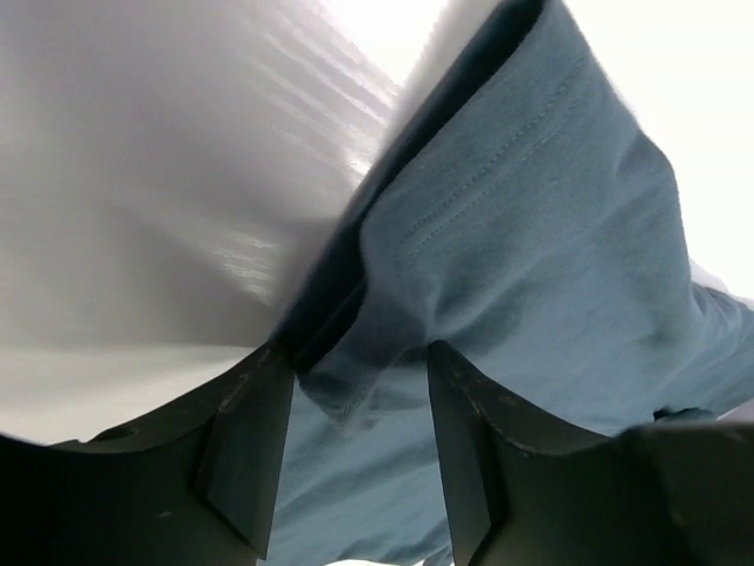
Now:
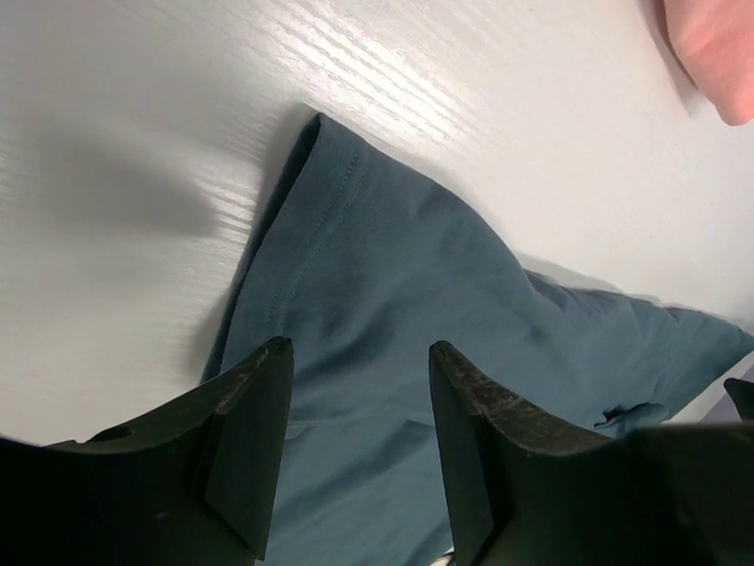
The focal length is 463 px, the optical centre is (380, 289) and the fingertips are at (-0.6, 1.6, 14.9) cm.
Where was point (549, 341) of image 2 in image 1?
[668, 344]
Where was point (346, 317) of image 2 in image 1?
[474, 295]
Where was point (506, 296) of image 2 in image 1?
[656, 292]
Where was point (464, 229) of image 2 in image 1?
[657, 201]
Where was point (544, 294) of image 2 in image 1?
[694, 295]
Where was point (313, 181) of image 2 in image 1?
[507, 94]
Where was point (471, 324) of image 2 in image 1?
[597, 318]
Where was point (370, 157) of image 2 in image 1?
[594, 72]
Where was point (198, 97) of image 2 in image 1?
out of view
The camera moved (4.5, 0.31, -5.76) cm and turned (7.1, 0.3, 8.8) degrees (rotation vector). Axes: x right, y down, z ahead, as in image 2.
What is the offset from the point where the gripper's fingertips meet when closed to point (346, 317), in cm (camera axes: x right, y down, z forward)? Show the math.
In image 1: (474, 295)
Lens distortion: small
With the camera's turn undone = (474, 295) rotated by (-7.1, -0.3, -8.8) degrees = (476, 338)
Parallax in x = 476 - 346 = 130 px
Pixels from centre = 476 - 380 = 96 px
Depth = (focal length * move right - pixels from centre * move ahead) / parallax = (463 * 4.5 - 96 * (-5.76)) / 130 = (2083.5 - (-552.96)) / 130 = 2636.46 / 130 = 20.3 cm
Right of the camera = (x - centre x) * depth / focal length = (346 - 380) * 20.3 / 463 = -1.5 cm
Down from the camera = (y - centre y) * depth / focal length = (317 - 289) * 20.3 / 463 = 1.2 cm
Offset = (right, down, depth) - fingertips = (-1.5, 1.2, 20.3) - (-0.6, 1.6, 14.9) = (-0.9, -0.4, 5.4) cm
If I closed now, would that point be between the fingertips? no
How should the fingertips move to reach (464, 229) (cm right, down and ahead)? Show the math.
In image 1: (657, 201)
Lens distortion: small
With the camera's turn undone = (657, 201) rotated by (-7.1, -0.3, -8.8) degrees = (636, 219)
Parallax in x = 636 - 464 = 172 px
Pixels from centre = 636 - 380 = 256 px
Depth = (focal length * move right - pixels from centre * move ahead) / parallax = (463 * 4.5 - 256 * (-5.76)) / 172 = (2083.5 - (-1474.56)) / 172 = 3558.06 / 172 = 20.7 cm
Right of the camera = (x - centre x) * depth / focal length = (464 - 380) * 20.7 / 463 = 3.8 cm
Down from the camera = (y - centre y) * depth / focal length = (229 - 289) * 20.7 / 463 = -2.7 cm
Offset = (right, down, depth) - fingertips = (3.8, -2.7, 20.7) - (-0.6, 1.6, 14.9) = (4.4, -4.3, 5.8) cm
If I closed now, would that point be between the fingertips? no
